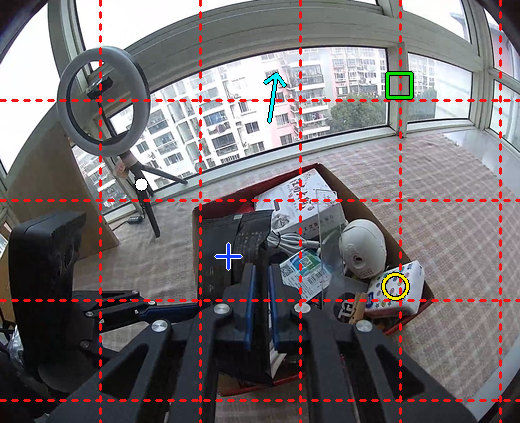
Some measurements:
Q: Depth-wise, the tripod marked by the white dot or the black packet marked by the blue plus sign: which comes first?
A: I'd say the black packet.
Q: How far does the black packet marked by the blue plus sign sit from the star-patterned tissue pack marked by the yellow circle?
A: It's about 17.2 centimeters.
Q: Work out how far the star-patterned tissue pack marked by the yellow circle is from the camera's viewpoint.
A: The depth is 16.6 centimeters.
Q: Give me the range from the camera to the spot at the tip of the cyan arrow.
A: The spot at the tip of the cyan arrow sits about 44.1 centimeters away.
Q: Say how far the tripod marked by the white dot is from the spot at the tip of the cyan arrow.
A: It comes to 43.7 centimeters.
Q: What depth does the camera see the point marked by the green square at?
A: It's 42.9 centimeters away.
